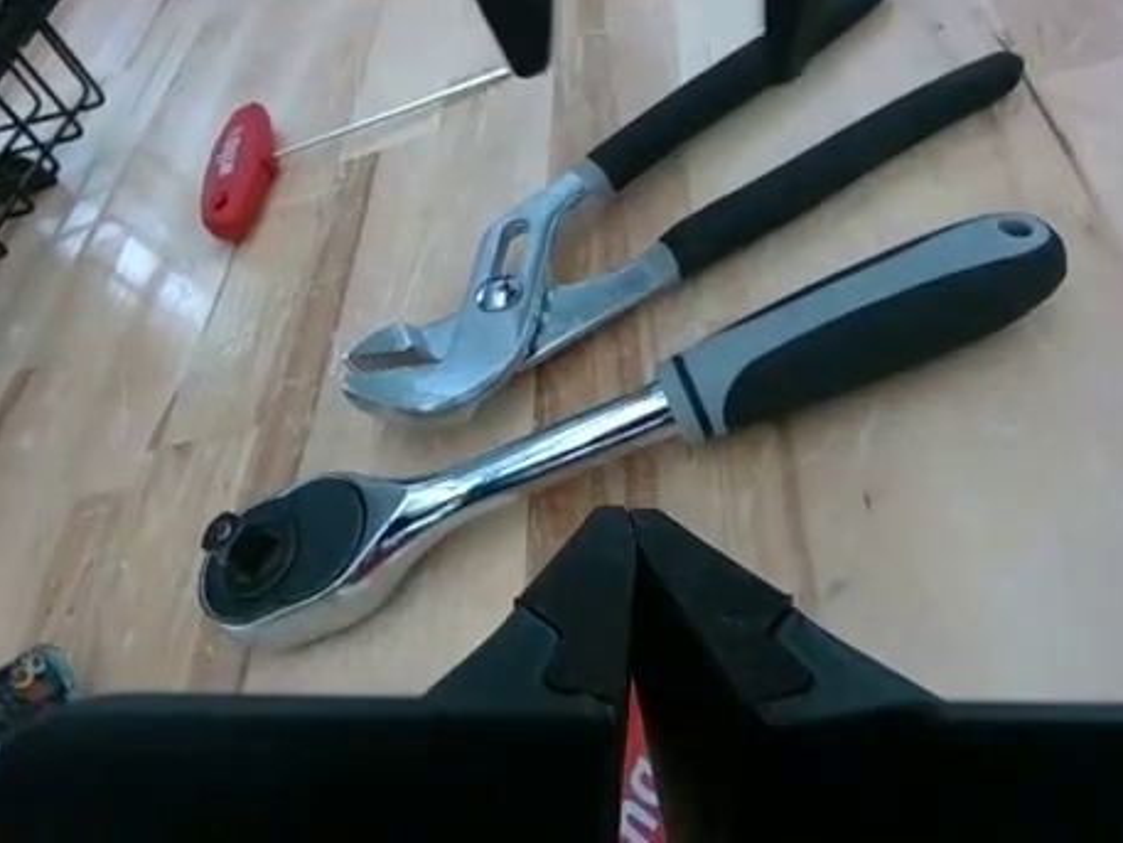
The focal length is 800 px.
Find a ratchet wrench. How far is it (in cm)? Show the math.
Pixel: (313, 551)
Endpoints: (202, 604), (1062, 260)
Apparent size = sqrt((1062 - 202)^2 + (604 - 260)^2) = 926 px
Real size: about 19.1 cm
Depth = focal length * real size / apparent size = 800 * 19.1 / 926 = 16.5 cm
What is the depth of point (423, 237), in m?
0.258
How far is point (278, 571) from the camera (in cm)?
17.4
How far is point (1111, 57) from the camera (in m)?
0.196
